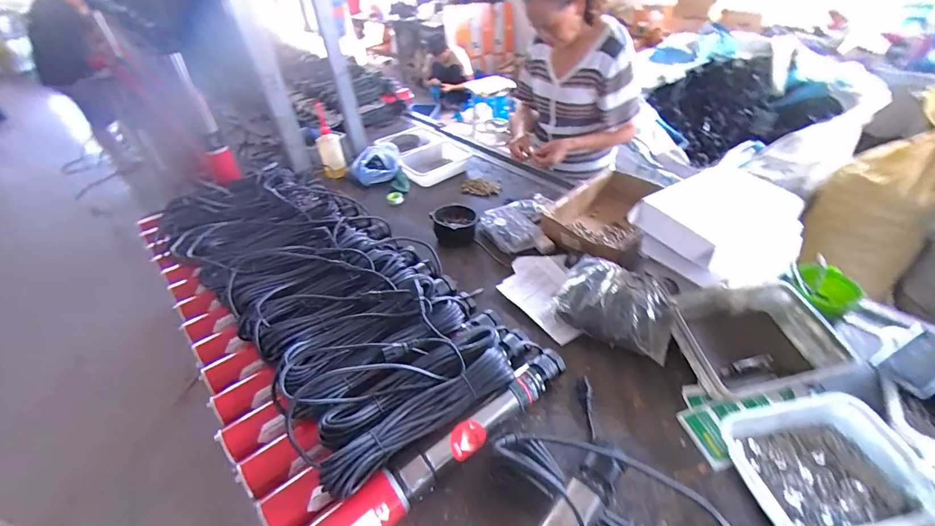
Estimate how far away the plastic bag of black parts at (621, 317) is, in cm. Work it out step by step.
Opposite edges: (557, 292), (671, 338)
Physical size ≈ 26.9 cm
Apparent size = √((671 - 557)² + (338 - 292)²) = 123 px
Focal length ≈ 400 px
Depth = focal length × physical size / apparent size = 400 × 26.9 / 123 = 87.5 cm
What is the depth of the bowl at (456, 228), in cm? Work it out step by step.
Opposite edges: (429, 216), (477, 216)
Physical size ≈ 13.9 cm
Apparent size = 477 - 429 = 48 px
Depth = focal length × physical size / apparent size = 400 × 13.9 / 48 = 115.8 cm
